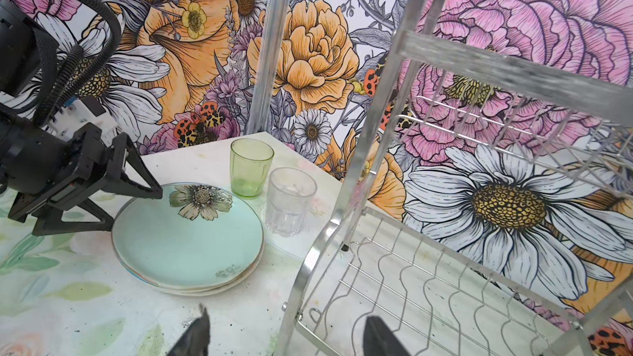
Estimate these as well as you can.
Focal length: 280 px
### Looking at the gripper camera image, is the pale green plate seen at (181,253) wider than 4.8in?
yes

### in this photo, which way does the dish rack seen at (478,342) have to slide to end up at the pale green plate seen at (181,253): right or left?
left

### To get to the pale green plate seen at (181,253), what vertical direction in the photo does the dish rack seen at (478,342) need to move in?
up

